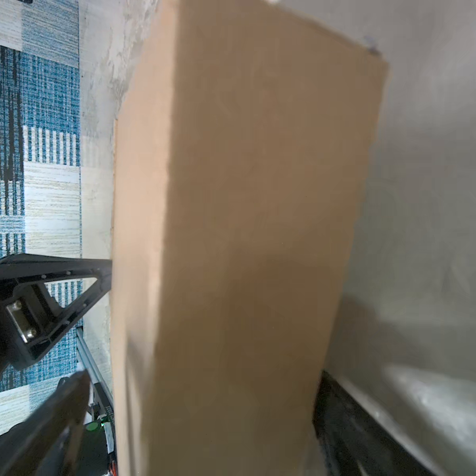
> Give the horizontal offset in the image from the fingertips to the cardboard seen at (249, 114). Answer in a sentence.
The horizontal offset in the image from the tool tip to the cardboard seen at (249, 114) is 1.2 centimeters to the right.
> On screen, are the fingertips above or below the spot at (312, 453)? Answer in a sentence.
In the picture, the fingertips are above the spot at (312, 453).
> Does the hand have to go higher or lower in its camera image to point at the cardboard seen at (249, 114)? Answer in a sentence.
Pointing the TCP at the cardboard seen at (249, 114) means moving it in the image up.
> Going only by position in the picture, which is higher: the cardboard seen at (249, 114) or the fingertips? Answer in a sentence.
In the picture, the cardboard seen at (249, 114) appears higher than the fingertips.
